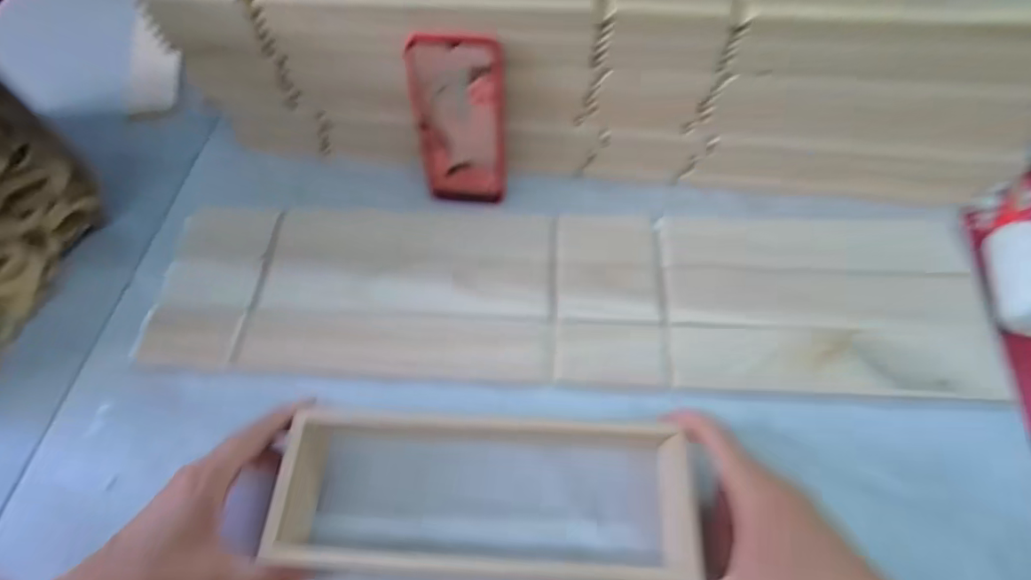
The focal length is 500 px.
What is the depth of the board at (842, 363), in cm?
41.9
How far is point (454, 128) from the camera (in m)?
0.447
